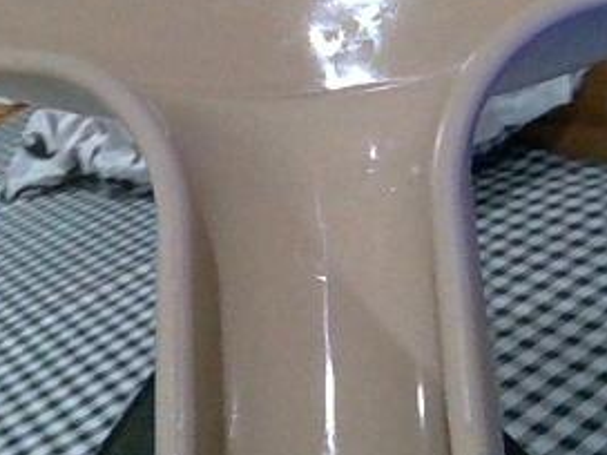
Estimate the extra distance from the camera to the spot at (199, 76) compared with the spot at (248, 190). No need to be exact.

about 0.05 m

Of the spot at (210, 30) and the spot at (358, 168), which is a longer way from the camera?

the spot at (210, 30)

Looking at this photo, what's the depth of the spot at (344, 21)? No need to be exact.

about 0.15 m

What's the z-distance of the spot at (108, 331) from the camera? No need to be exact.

about 0.75 m

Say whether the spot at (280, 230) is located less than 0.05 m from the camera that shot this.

no

